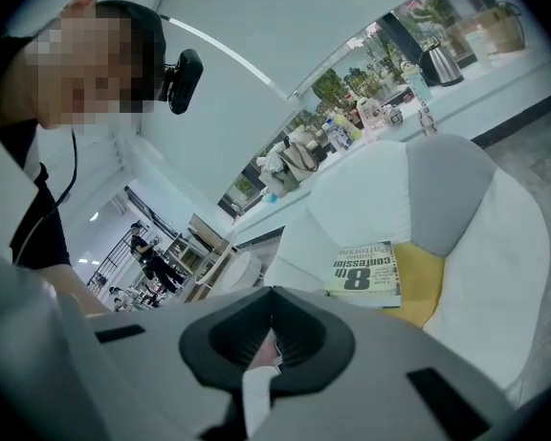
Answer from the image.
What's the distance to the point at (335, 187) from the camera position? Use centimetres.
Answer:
The z-distance from the camera to the point at (335, 187) is 55.5 cm.
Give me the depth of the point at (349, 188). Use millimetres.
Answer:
The range from the camera to the point at (349, 188) is 503 mm.
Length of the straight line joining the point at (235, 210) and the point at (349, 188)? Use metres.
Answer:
A string stretched from the point at (235, 210) to the point at (349, 188) would measure 1.745 m.
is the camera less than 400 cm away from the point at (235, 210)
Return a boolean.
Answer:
true
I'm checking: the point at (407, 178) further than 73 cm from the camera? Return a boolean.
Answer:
false
